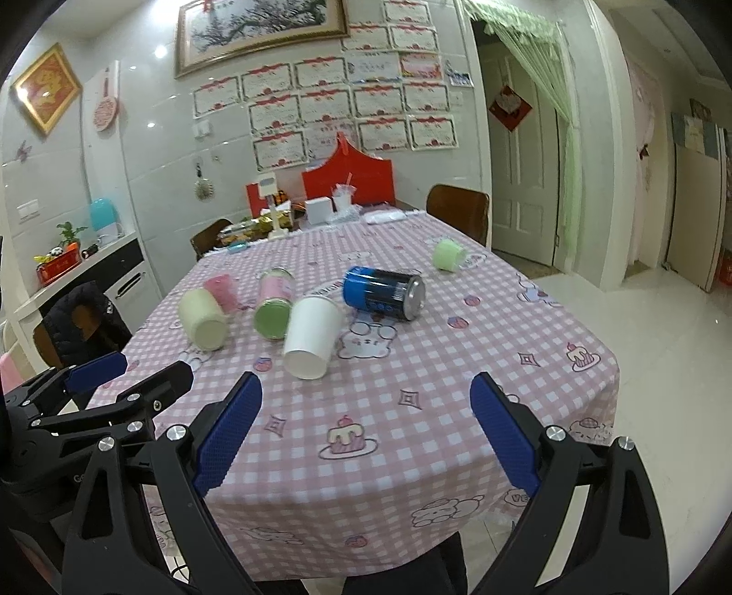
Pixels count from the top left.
Camera depth of the white paper cup at [316, 316] relative to the small green cup at [448, 255]: closer.
If the robot picked up the small green cup at [448, 255], it would carry it to the pink-green canister by moving it to the left in the frame.
To reach the horizontal middle of the picture, the pink cup at [219, 286] must slide right.
compared to the small green cup at [448, 255], the white paper cup at [316, 316] is more to the left in this shot.
